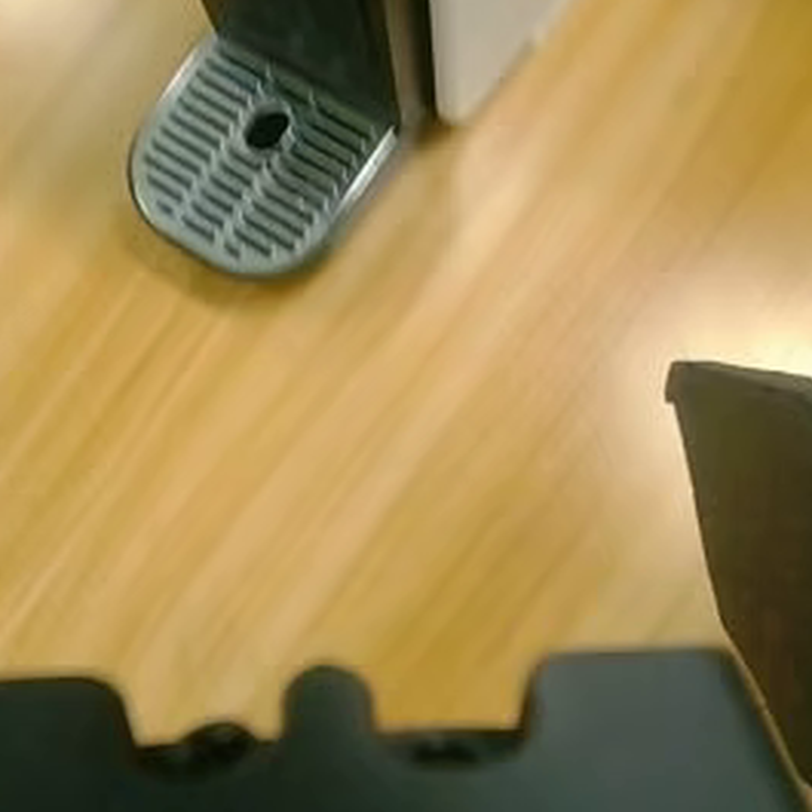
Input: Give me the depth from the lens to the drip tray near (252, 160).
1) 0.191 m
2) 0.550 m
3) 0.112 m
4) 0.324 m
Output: 4) 0.324 m
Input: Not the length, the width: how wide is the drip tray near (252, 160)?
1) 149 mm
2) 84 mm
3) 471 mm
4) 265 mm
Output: 2) 84 mm
